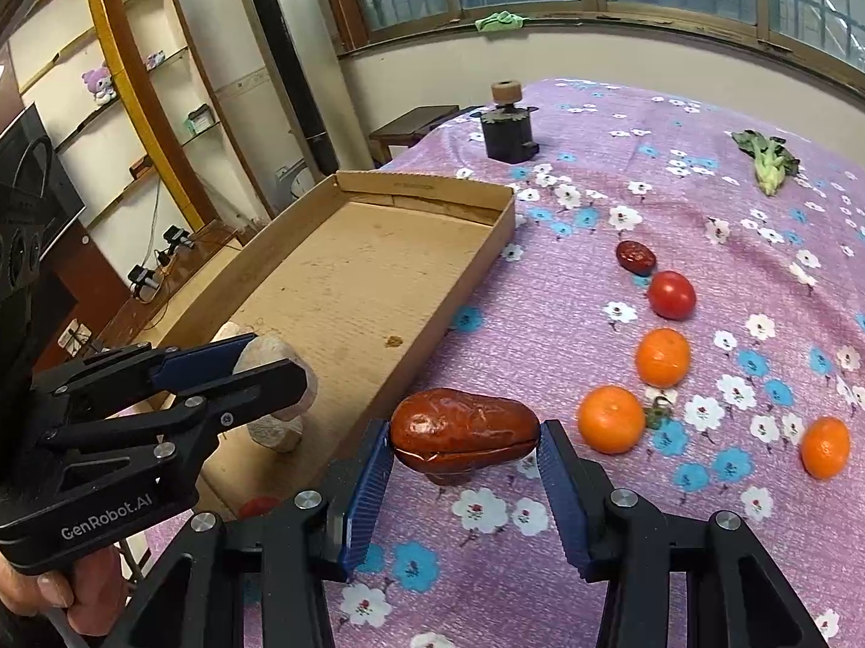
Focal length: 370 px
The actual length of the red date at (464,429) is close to 4 centimetres.
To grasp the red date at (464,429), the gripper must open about 3 centimetres.
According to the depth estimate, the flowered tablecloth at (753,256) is 21 centimetres from the camera.
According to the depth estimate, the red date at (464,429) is 11 centimetres from the camera.
